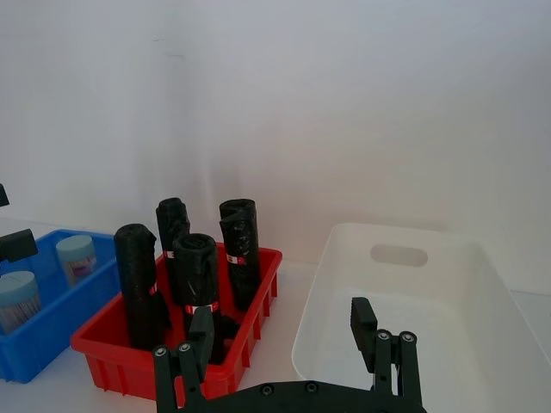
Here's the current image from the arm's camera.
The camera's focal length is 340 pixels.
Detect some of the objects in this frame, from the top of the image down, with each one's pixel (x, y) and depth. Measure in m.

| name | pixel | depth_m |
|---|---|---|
| black plastic bag roll | [172, 219] | 0.449 |
| black plastic bag roll | [238, 224] | 0.428 |
| clear plastic jar | [76, 254] | 0.503 |
| black plastic bag roll | [195, 255] | 0.333 |
| clear plastic jar | [20, 300] | 0.416 |
| black plastic bag roll | [146, 311] | 0.391 |
| blue plastic bin | [25, 352] | 0.368 |
| white plastic bin | [477, 352] | 0.387 |
| red plastic bin | [114, 365] | 0.343 |

